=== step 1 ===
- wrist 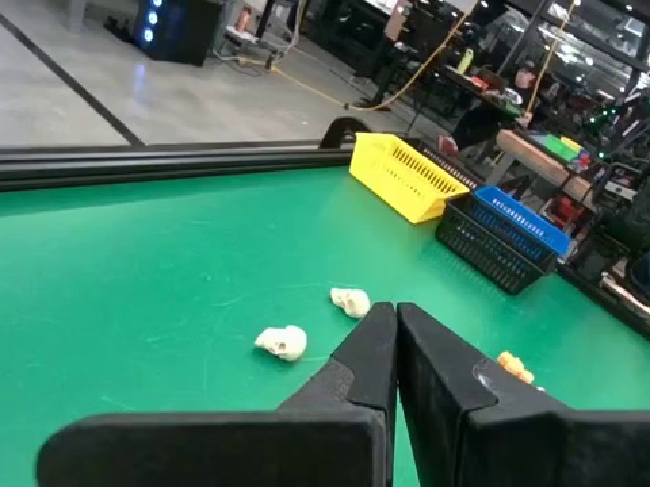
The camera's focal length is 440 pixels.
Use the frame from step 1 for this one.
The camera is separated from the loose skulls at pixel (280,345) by 31.4 centimetres.
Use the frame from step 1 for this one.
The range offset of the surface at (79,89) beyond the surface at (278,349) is 235.2 centimetres.
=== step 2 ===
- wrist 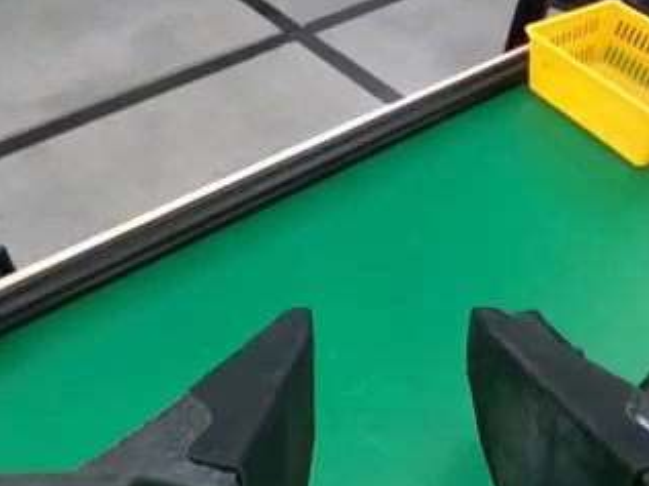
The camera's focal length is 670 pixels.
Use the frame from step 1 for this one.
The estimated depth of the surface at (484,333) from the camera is 46.0 centimetres.
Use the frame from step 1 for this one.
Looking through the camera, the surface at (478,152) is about 498.4 centimetres away.
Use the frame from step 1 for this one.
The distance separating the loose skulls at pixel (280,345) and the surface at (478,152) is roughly 513.5 centimetres.
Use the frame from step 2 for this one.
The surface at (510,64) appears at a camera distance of 59.7 centimetres.
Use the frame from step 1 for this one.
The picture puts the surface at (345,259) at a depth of 46.0 centimetres.
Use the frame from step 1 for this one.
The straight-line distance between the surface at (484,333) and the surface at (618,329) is 33.2 centimetres.
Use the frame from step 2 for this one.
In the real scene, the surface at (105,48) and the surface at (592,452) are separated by 261.6 centimetres, point to point.
